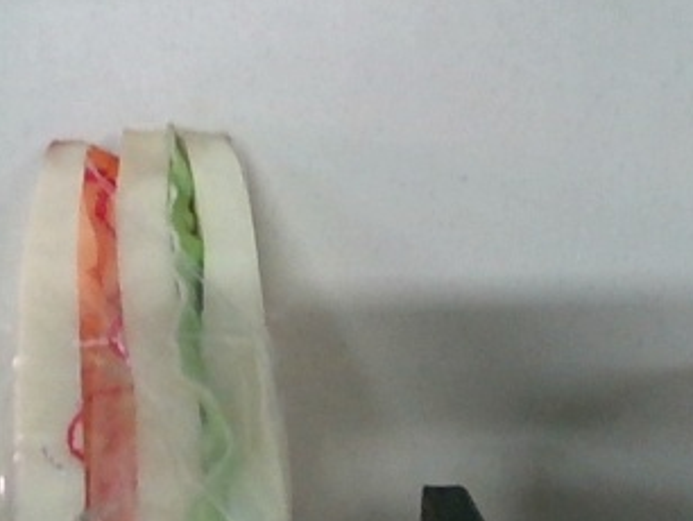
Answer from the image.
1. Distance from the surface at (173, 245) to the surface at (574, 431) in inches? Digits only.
4.3
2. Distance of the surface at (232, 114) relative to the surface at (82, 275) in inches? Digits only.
2.5
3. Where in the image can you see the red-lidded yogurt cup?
Not in frame.
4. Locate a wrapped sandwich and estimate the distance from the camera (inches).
(148, 417), 6.0 inches
